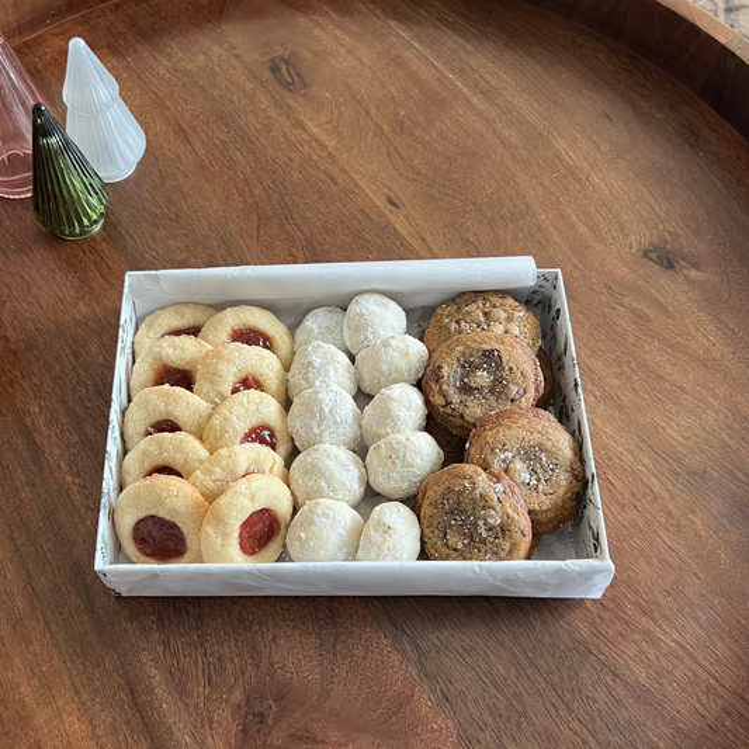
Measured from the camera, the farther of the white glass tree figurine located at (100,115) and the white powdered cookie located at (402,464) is the white glass tree figurine.
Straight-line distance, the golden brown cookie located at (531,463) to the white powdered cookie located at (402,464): 6.2 cm.
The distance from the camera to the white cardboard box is 70.6 cm.
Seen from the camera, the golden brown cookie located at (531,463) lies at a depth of 62.6 cm.
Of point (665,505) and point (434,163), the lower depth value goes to point (665,505).
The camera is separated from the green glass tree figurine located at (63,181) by 73.7 cm.
